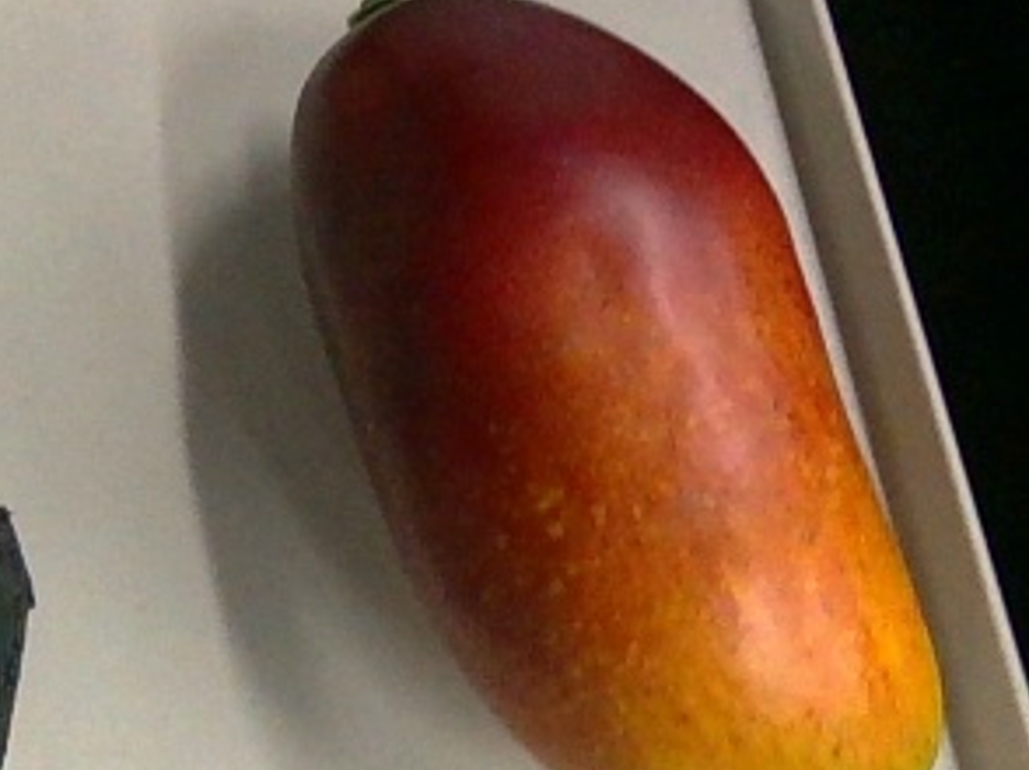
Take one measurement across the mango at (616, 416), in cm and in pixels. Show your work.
Physical size ≈ 5.5 cm
Opposite edges: (380, 499), (823, 345)
Size in pixels = √((823 − 380)² + (499 − 345)²) = 469 px
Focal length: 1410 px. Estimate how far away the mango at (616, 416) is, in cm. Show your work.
Depth = focal length × physical size ÷ size in pixels = 1410 × 5.5 ÷ 469 = 16.5 cm
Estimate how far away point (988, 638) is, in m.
0.197
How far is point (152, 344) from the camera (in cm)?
21.0
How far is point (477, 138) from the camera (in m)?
0.163
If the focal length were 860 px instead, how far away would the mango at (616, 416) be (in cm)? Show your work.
Depth = focal length × physical size ÷ size in pixels = 860 × 5.5 ÷ 469 = 10.1 cm
